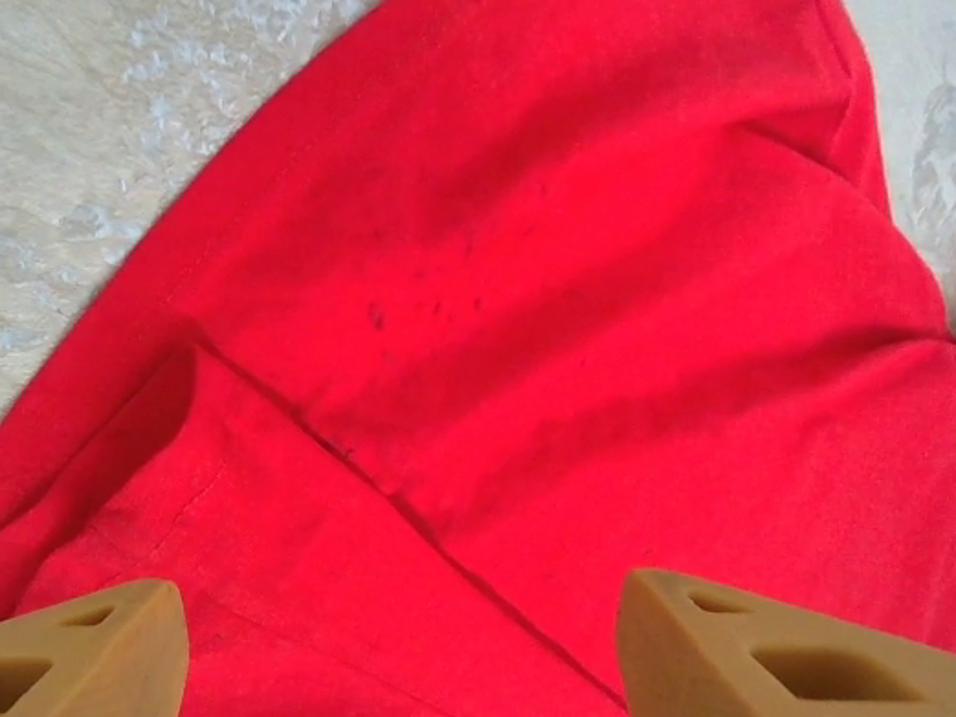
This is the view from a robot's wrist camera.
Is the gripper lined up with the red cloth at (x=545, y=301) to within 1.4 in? No.
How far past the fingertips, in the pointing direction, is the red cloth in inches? 5.2
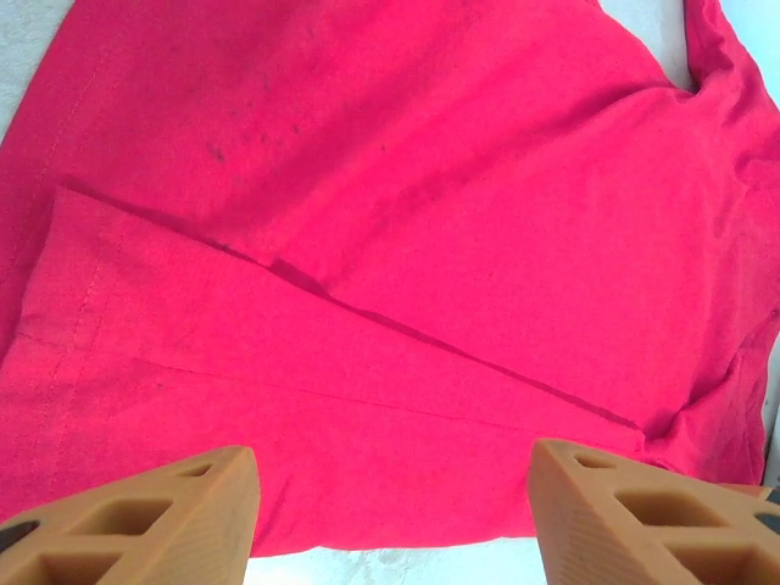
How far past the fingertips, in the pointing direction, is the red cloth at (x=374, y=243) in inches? 5.4
